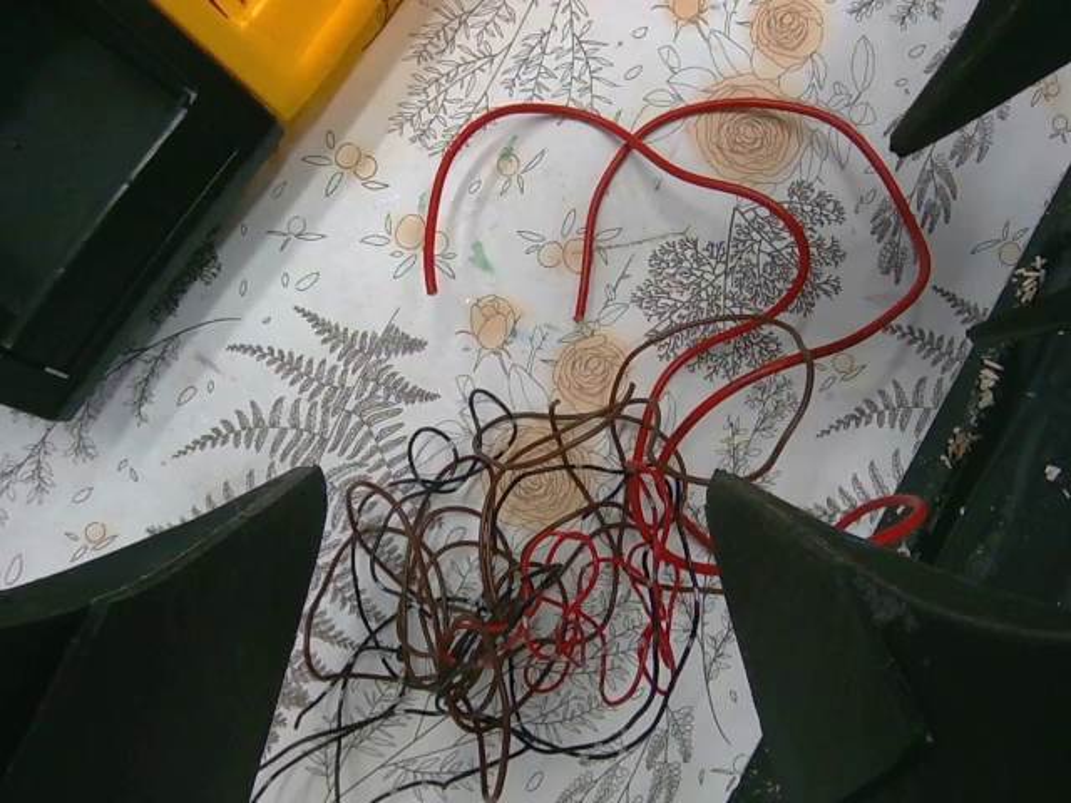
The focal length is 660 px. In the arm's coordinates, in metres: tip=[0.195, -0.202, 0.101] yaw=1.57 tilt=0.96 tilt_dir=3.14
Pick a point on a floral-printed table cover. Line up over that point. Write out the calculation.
Floral-printed table cover: at (307, 350)
Spot straight below the gripper: (518, 478)
Gap right in the picture ≈ -0.076 m
Gap up in the picture ≈ 0.045 m
Picture right, in the arm's axes = (cos(yaw), sin(yaw)) = (cos(1.57), sin(1.57)) = (0.001, 1.000)
Picture up, in the arm's axes = (-sin(yaw), cos(yaw)) = (-1.000, 0.001)
Move = gap right × picture right + gap up × picture up = -0.076 × (0.001, 1.000) + 0.045 × (-1.000, 0.001) = (-0.045, -0.076) m
New position = tip + move = (0.195, -0.202) + (-0.045, -0.076) = (0.150, -0.278) m
Distance to move = √((-0.045)² + (-0.076)²) = 0.088 m
Lined up before moving (within 0.02 m)? 0.088 ≥ 0.02, so no
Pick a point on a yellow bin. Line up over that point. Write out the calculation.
Yellow bin: at (280, 46)
Spot straight below the gripper: (518, 478)
Gap right in the picture ≈ -0.074 m
Gap up in the picture ≈ 0.131 m
Picture right, in the arm's axes = (cos(yaw), sin(yaw)) = (cos(1.57), sin(1.57)) = (0.001, 1.000)
Picture up, in the arm's axes = (-sin(yaw), cos(yaw)) = (-1.000, 0.001)
Move = gap right × picture right + gap up × picture up = -0.074 × (0.001, 1.000) + 0.131 × (-1.000, 0.001) = (-0.131, -0.074) m
New position = tip + move = (0.195, -0.202) + (-0.131, -0.074) = (0.064, -0.276) m
Distance to move = √((-0.131)² + (-0.074)²) = 0.150 m
Lined up before moving (within 0.02 m)? 0.150 ≥ 0.02, so no
